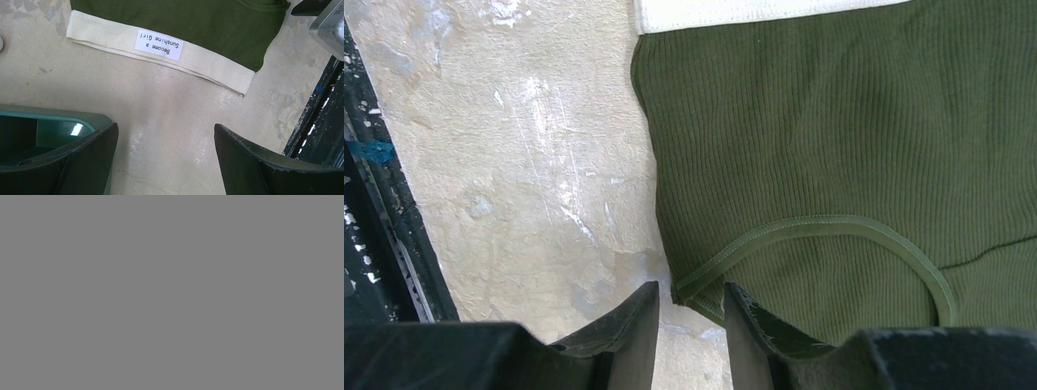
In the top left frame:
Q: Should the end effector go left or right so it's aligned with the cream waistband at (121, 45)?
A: Left
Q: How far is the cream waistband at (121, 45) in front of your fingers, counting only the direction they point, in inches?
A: About 5.4 in
